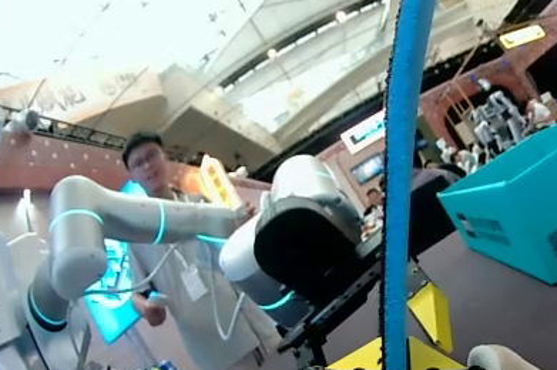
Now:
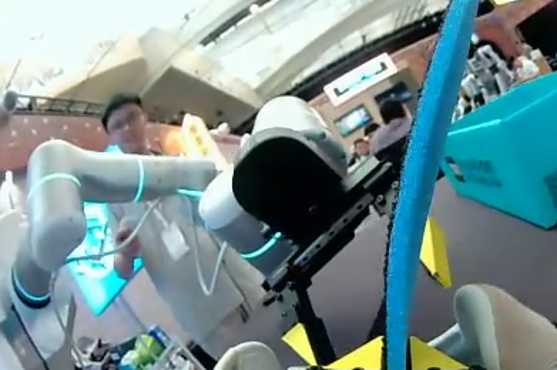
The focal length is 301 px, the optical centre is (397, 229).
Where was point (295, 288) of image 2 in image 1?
[311, 345]
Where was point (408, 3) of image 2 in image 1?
hidden
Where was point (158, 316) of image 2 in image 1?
[171, 352]
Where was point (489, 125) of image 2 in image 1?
[495, 187]
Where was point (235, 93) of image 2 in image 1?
[253, 137]
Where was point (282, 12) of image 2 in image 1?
[299, 57]
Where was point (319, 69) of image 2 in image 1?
[336, 116]
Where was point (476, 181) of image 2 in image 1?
[486, 238]
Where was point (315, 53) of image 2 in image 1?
[332, 100]
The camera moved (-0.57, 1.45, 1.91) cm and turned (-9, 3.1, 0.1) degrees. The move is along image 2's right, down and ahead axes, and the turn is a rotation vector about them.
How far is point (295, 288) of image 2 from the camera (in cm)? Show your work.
Match in image 1: (311, 345)
Lens distortion: too large to triangulate
Estimated depth: about 21.1 cm
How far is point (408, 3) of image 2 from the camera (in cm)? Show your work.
Match in image 1: hidden, so can't triangulate
Estimated depth: about 568.2 cm
